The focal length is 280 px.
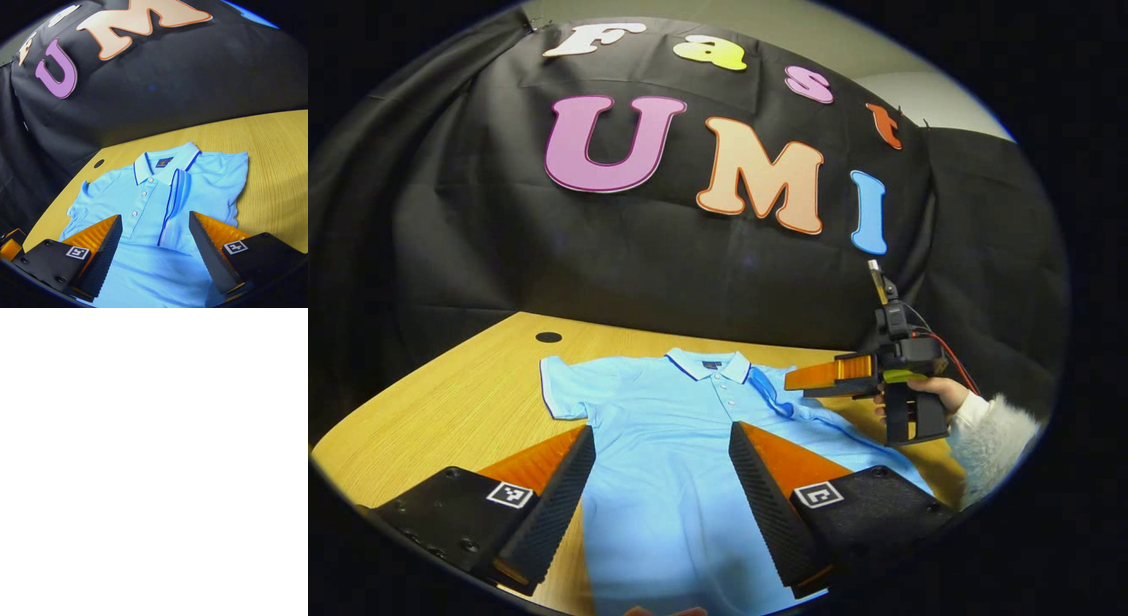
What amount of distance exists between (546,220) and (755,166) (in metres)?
0.489

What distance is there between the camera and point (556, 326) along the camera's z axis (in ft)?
1.685

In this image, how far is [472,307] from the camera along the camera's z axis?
456 mm

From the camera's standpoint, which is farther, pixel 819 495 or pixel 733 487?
pixel 733 487

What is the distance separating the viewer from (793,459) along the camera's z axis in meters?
0.102

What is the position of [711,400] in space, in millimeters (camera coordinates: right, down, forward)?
(-5, 150, 372)

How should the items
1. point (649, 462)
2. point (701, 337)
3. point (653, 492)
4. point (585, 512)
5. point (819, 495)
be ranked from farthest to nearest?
point (701, 337), point (649, 462), point (653, 492), point (585, 512), point (819, 495)

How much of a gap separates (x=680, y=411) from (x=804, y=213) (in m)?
0.552

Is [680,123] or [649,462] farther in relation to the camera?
[680,123]

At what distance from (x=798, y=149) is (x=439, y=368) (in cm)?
88.0

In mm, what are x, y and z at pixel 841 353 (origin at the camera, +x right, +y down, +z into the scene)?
(371, 143, 737)

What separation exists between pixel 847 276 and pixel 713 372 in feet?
1.547

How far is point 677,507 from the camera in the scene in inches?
6.58

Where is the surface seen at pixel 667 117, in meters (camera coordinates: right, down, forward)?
(-0.085, -0.496, 0.475)

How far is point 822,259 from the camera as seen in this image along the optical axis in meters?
0.645

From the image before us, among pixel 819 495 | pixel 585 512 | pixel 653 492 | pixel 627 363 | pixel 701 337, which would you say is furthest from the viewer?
pixel 701 337

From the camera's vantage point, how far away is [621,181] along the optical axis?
496mm

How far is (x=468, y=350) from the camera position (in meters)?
0.300

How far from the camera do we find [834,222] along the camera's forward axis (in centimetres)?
62.5

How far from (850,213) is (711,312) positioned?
18.85 inches

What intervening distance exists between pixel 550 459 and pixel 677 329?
554 millimetres

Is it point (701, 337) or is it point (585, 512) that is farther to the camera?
point (701, 337)

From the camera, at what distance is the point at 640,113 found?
0.458 metres
